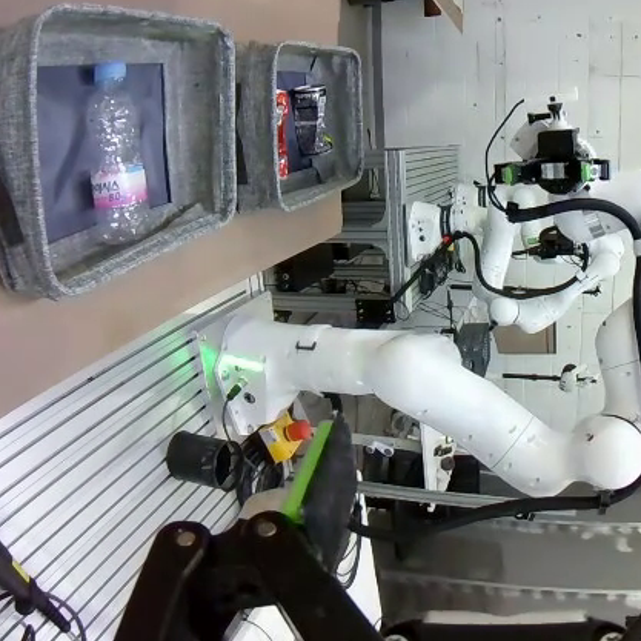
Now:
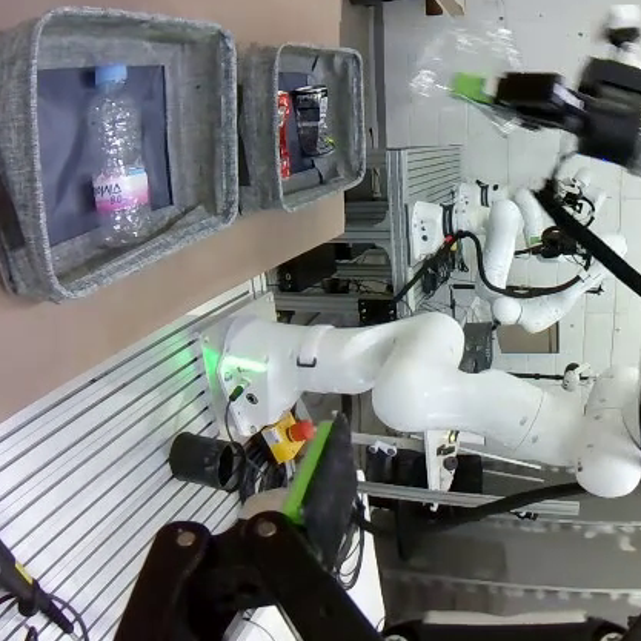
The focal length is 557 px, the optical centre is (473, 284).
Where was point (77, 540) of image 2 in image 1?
[74, 538]
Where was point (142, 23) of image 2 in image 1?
[141, 21]
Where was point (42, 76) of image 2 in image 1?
[41, 72]
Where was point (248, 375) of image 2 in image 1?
[245, 375]
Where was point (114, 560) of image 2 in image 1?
[111, 559]
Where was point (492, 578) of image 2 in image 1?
[489, 579]
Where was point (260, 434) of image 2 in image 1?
[257, 433]
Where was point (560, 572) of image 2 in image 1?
[557, 573]
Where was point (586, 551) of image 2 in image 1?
[583, 551]
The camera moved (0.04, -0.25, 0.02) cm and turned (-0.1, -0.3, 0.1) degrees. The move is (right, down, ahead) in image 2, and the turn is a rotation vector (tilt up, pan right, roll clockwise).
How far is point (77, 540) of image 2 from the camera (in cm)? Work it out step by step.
Match in image 1: (74, 538)
Lens distortion: too large to triangulate
Estimated depth ≈ 53.4 cm
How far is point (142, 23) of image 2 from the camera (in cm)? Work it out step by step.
Match in image 1: (141, 21)
Lens distortion: too large to triangulate
Estimated depth ≈ 39.3 cm
